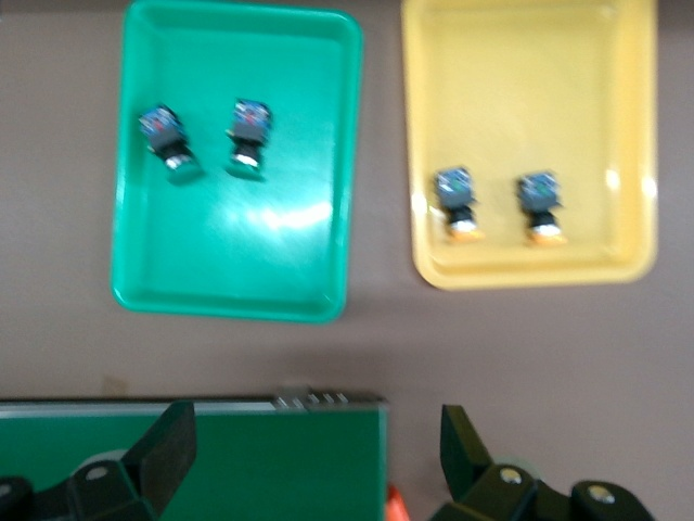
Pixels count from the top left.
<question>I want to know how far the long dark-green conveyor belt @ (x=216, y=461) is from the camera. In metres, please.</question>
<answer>0.413</answer>
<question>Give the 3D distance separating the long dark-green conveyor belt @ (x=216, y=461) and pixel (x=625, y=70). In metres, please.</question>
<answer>0.608</answer>
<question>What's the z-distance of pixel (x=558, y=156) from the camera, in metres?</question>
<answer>0.480</answer>
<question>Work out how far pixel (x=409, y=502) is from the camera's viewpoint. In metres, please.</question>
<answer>0.492</answer>
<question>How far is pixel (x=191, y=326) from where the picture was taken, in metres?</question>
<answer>0.479</answer>
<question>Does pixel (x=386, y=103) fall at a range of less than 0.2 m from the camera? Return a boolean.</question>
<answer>false</answer>
